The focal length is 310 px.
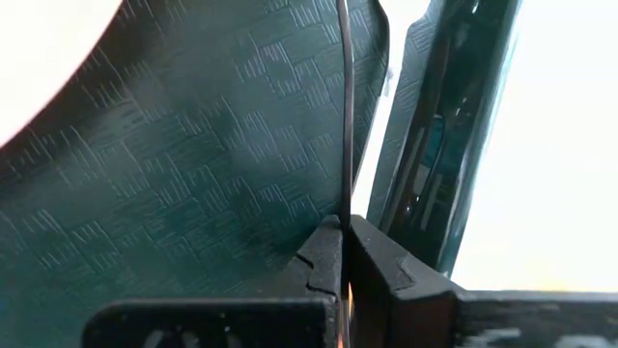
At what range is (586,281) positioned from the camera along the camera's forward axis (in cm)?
16.6

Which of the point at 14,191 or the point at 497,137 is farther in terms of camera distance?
the point at 497,137

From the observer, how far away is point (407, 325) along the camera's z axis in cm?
5.2

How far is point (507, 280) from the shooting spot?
144mm

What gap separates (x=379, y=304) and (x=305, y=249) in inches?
0.86

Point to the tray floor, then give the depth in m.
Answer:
(213, 154), 0.094 m

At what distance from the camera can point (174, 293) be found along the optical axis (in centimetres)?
9.5

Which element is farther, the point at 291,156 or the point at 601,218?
the point at 601,218

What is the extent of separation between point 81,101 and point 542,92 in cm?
17.4

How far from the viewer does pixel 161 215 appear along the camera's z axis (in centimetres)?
9.1

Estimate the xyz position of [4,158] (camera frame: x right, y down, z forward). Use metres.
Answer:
(-0.077, -0.004, 0.078)

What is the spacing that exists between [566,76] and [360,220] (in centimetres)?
12.6

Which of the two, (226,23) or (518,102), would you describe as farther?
(518,102)

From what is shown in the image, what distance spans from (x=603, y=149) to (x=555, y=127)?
3.9 centimetres

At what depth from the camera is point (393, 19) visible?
107 mm

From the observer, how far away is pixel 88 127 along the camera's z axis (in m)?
0.083

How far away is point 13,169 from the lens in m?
0.079

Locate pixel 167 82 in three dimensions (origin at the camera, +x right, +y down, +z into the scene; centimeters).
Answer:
(-4.1, -2.6, 8.8)
